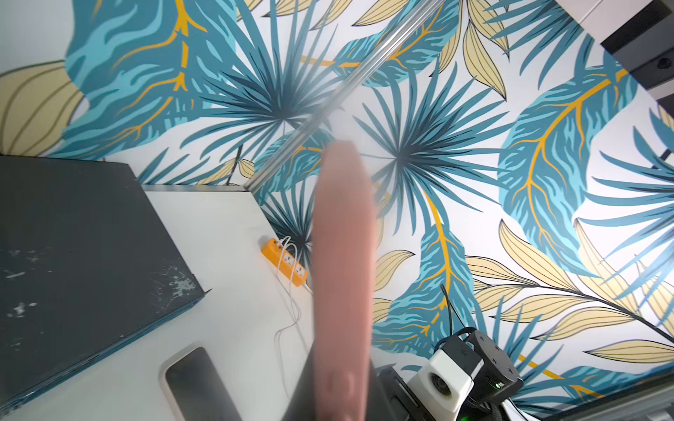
**Camera-to-point <510, 288> range? (in cm)**
Its depth is about 61.8 cm.

**How far is point <395, 321> located from point <510, 288>? (in cm)**
About 32.3 cm apart.

**Which is closer to where the photo was taken from, point <164, 153> or point <280, 256>?**
point <164, 153>

**Quick one: depth of point <511, 306>? (in cm)**
Roughly 62.2 cm from the viewpoint.

**Which of point <395, 321> or point <157, 211> is the shorter distance from the camera?**
It looks like point <157, 211> is nearer.

**How far is point <381, 149> from me, looking through this camera? (in cm)**
Around 70.6 cm.

**Estimate, in the real 3D scene, the distance from point <381, 149> to point <280, 256>. (in cm)**
My estimate is 41.2 cm.

